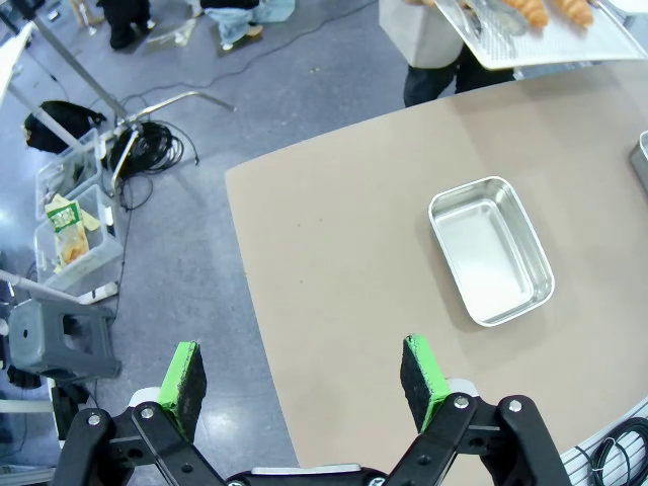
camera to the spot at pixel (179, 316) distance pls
1.53 metres
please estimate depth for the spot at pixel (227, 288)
1.52 metres
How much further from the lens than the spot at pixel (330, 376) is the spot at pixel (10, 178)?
1.61 metres
